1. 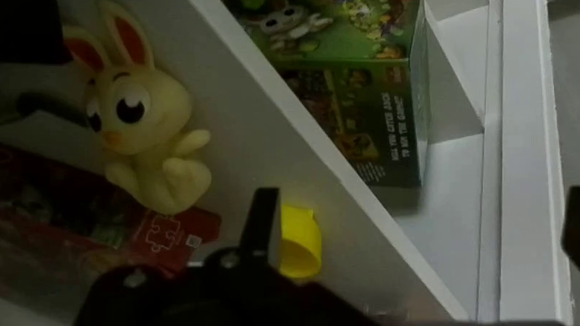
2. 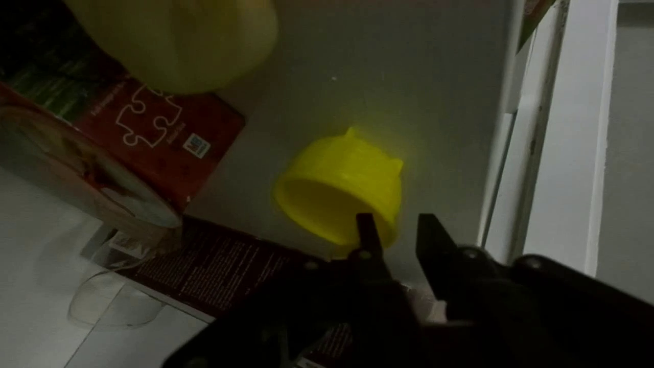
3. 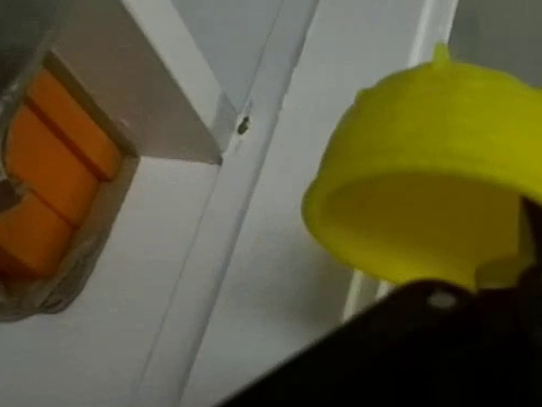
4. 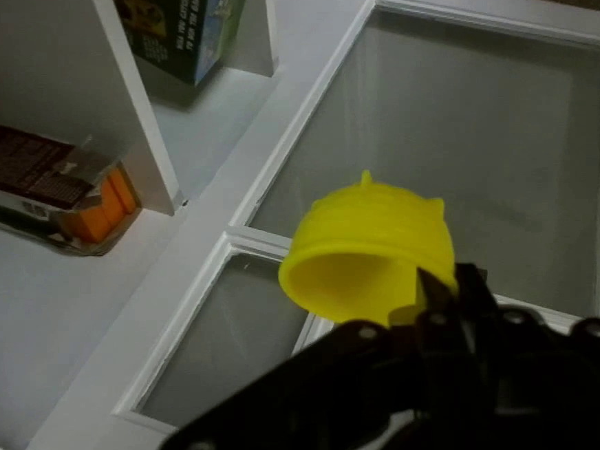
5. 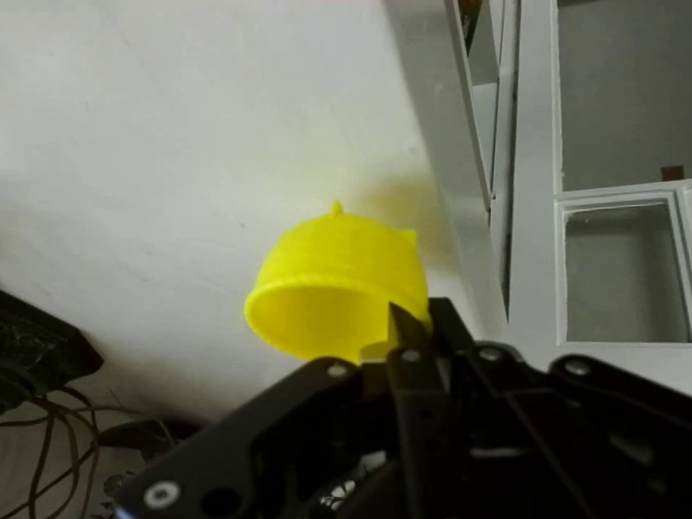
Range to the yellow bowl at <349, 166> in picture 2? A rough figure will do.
About 149 millimetres.
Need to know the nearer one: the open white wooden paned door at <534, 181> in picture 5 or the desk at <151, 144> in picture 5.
Pretty sure it's the desk.
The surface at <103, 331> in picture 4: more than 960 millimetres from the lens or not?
No.
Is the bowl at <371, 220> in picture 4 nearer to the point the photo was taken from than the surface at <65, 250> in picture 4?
Yes.
